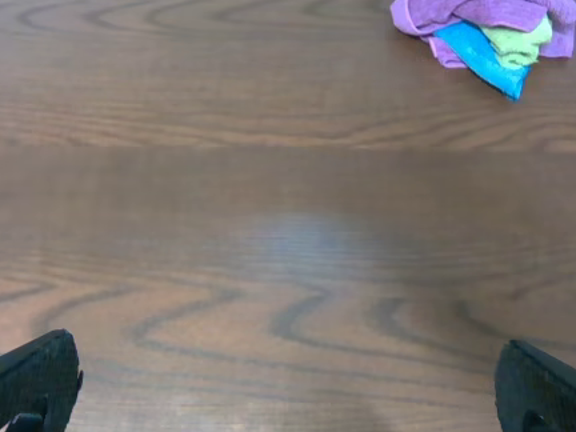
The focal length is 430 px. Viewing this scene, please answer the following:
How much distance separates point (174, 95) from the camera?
1.835 ft

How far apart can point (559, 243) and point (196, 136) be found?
1.364 feet

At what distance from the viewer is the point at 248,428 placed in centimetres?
36.9

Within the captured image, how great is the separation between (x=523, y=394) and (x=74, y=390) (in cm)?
9.5

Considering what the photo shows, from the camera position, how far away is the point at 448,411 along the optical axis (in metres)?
0.370

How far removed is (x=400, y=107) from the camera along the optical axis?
0.535 metres

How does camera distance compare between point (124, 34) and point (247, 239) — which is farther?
point (124, 34)

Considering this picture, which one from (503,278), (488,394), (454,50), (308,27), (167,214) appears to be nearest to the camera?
(488,394)

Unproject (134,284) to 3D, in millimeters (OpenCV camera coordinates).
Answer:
(-156, 69, 437)

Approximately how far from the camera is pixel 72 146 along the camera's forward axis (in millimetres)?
526

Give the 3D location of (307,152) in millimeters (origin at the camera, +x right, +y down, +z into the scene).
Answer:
(23, -74, 507)

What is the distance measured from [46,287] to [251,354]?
224 mm

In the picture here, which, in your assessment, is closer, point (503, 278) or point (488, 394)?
point (488, 394)

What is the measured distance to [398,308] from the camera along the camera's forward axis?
41.4 centimetres

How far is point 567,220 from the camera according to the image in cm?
45.2

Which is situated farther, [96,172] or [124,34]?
[124,34]

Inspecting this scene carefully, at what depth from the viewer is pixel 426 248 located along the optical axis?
0.443 m

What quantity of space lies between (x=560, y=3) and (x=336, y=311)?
0.450 metres

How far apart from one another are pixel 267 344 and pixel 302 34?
43.0cm

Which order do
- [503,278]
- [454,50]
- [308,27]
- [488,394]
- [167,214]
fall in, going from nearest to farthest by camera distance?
[488,394] → [503,278] → [167,214] → [454,50] → [308,27]

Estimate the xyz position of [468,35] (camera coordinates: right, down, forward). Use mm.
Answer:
(228, -228, 544)

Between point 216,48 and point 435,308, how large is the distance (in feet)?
1.452

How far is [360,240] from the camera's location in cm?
45.0
